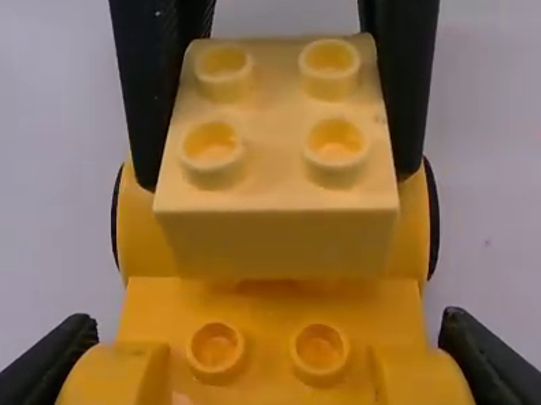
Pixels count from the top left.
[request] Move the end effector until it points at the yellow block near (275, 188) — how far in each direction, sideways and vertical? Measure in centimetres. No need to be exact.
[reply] It needs 0 cm right and 4 cm up.
